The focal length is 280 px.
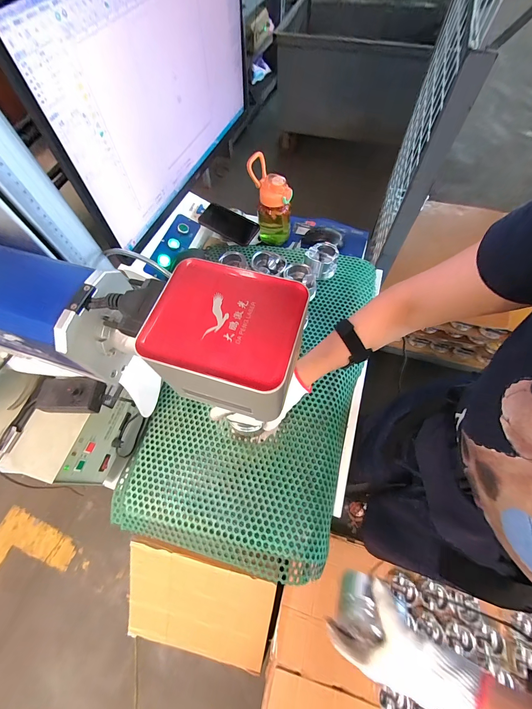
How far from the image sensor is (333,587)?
0.95 meters

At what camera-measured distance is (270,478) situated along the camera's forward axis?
1.677 ft

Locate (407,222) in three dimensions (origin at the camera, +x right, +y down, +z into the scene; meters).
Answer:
(0.374, -0.351, 0.746)

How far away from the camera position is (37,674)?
0.95m

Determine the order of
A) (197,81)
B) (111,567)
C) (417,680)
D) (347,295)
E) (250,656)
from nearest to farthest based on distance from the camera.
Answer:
1. (417,680)
2. (197,81)
3. (347,295)
4. (250,656)
5. (111,567)

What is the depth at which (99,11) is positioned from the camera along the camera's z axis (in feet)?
0.97

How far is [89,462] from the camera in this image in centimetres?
50.5

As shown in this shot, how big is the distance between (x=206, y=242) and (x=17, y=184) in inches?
19.84

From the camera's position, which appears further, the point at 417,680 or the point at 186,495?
the point at 186,495

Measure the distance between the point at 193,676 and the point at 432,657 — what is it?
106.6 centimetres

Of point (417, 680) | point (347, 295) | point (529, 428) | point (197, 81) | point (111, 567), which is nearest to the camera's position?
point (529, 428)

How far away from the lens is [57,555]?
108.5 cm

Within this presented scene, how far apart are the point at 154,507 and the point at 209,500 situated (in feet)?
0.32

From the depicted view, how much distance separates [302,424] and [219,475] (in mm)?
183

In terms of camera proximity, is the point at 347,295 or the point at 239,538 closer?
the point at 239,538

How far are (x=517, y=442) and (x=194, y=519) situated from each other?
0.47 metres

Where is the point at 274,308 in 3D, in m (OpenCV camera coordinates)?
(0.007, -0.038, 0.233)

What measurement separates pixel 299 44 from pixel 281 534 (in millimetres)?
2316

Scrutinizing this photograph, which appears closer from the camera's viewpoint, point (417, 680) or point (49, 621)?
point (417, 680)

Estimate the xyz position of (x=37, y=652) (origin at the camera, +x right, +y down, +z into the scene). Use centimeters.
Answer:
(-78.5, 102.5, 96.6)

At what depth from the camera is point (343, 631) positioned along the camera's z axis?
14.56 inches

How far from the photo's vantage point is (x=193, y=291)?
0.24 metres

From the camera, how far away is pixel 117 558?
3.667ft
